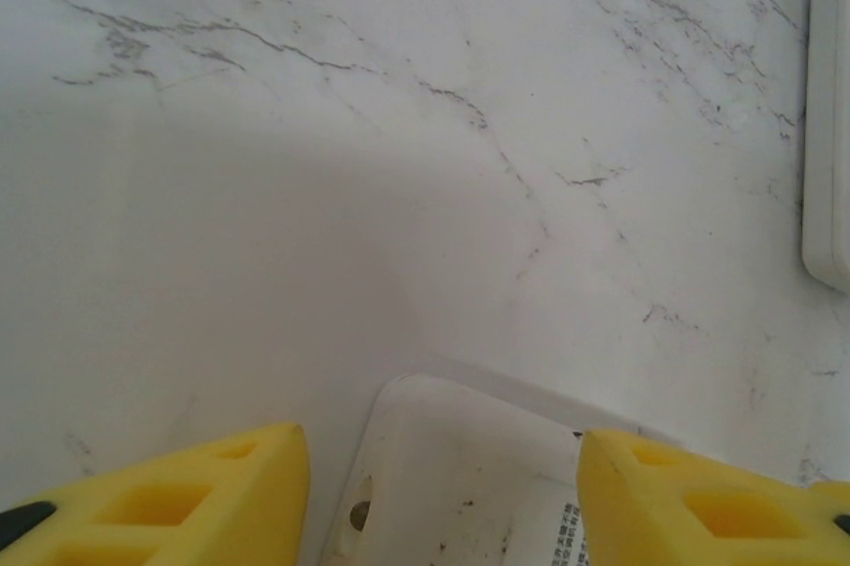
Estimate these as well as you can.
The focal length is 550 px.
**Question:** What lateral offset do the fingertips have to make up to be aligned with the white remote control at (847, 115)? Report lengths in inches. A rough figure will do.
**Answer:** Right 5 inches.

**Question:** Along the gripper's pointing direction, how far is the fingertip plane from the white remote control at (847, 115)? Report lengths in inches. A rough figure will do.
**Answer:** 5 inches.

